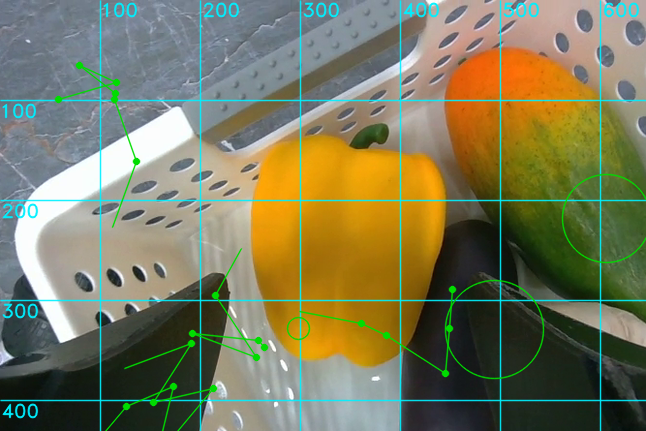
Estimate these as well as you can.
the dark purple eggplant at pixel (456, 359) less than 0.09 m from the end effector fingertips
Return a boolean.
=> true
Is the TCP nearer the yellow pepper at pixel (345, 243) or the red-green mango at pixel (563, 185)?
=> the yellow pepper
